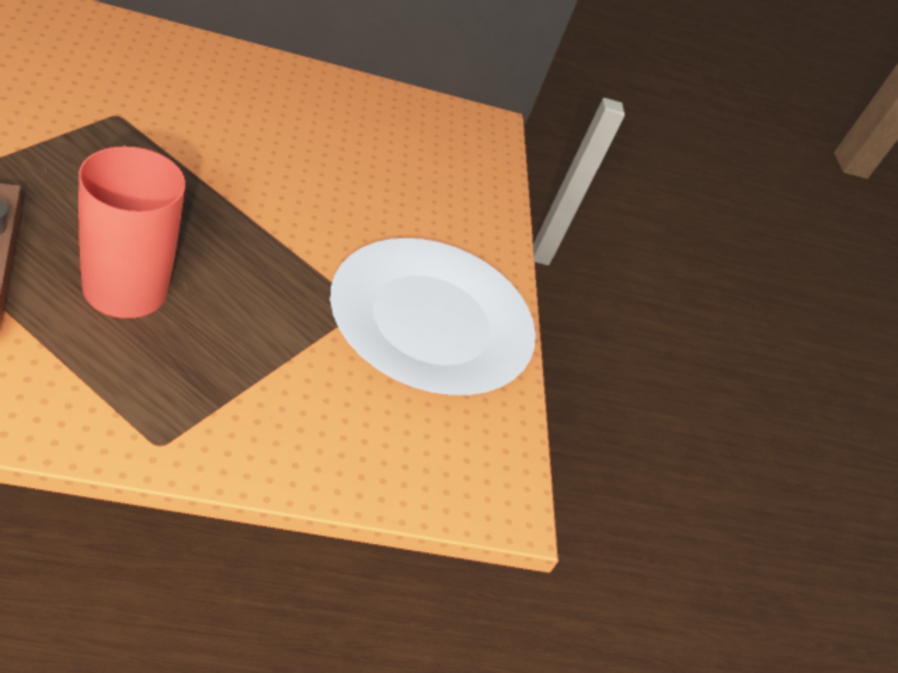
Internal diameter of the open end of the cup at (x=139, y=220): 97 mm
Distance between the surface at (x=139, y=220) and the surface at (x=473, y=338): 420 mm
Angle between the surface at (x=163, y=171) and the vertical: 0°
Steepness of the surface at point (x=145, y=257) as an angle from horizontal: 89°
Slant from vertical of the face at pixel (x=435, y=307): 90°
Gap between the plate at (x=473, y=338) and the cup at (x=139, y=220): 181 mm
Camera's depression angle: 44°
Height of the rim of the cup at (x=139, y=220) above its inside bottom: 151 mm
